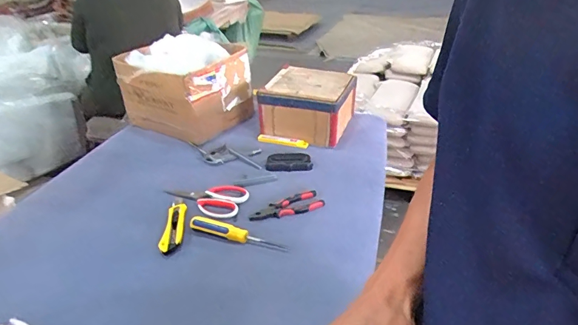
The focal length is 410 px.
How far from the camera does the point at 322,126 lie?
3.394 ft

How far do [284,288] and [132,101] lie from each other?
659mm

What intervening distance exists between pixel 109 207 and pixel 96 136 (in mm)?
1302

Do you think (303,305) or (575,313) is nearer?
(575,313)

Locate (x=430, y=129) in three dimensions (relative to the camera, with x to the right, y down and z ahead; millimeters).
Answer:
(666, -156, 1944)

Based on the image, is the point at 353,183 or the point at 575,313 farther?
the point at 353,183

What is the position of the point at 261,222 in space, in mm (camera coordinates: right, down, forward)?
(-55, 118, 815)

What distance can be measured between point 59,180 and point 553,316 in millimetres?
1072

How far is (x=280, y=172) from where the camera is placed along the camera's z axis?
37.86 inches

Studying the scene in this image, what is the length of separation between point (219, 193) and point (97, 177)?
0.344 metres

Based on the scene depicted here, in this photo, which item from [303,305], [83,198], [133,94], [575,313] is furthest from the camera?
[133,94]

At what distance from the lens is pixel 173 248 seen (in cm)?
75.6

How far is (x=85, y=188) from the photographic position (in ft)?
3.232

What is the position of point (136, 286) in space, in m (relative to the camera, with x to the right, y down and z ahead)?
(-0.272, 0.222, 0.737)

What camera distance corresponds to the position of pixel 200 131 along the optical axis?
107.2 centimetres

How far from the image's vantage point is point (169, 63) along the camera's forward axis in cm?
111.5

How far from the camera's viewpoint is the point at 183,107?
102.7cm

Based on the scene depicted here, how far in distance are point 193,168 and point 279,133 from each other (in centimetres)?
25.1

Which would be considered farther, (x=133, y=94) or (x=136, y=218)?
(x=133, y=94)

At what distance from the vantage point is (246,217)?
82.4 cm

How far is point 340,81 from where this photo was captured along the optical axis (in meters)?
1.122

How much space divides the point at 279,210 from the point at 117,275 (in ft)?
1.090

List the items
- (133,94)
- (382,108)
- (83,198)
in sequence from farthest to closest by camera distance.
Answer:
(382,108)
(133,94)
(83,198)
